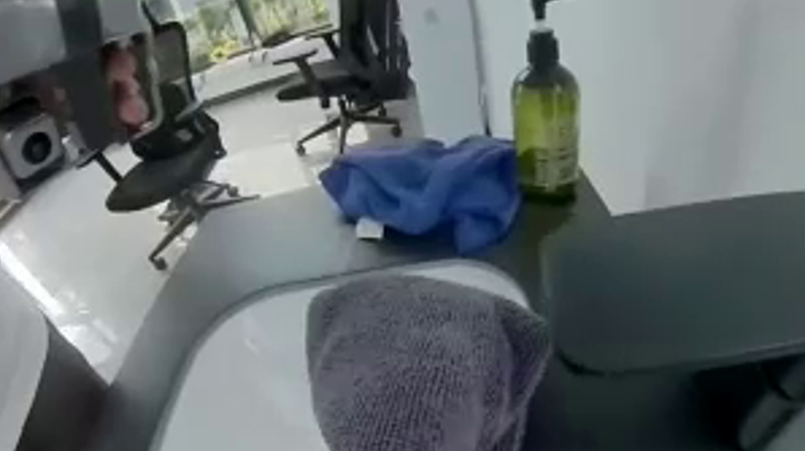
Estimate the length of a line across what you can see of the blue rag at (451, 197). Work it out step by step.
Real size ≈ 18.6 cm
Edges: (335, 206), (521, 192)
Size in pixels = √((521 - 335)² + (206 - 192)²) = 187 px
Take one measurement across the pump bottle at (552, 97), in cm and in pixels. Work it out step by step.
Real size ≈ 5.7 cm
Edges: (511, 97), (579, 97)
Size in pixels = 579 - 511 = 68 px
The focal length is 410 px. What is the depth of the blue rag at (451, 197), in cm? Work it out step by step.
Distance = focal length × real size / size in pixels = 410 × 18.6 / 187 = 40.8 cm
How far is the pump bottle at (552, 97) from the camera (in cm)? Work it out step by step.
Distance = focal length × real size / size in pixels = 410 × 5.7 / 68 = 34.4 cm
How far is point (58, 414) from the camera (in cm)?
27.7
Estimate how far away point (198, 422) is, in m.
0.296
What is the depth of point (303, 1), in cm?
360.7
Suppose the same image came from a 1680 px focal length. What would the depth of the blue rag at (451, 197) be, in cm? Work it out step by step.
Distance = focal length × real size / size in pixels = 1680 × 18.6 / 187 = 167.1 cm
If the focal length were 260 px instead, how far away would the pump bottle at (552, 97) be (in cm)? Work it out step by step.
Distance = focal length × real size / size in pixels = 260 × 5.7 / 68 = 21.8 cm
